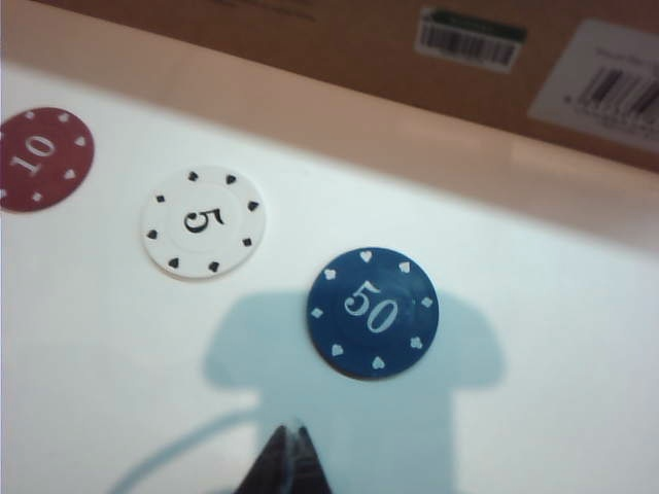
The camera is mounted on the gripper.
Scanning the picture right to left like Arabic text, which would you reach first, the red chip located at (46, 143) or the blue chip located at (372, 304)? the blue chip
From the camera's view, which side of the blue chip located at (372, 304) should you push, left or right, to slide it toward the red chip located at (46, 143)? right
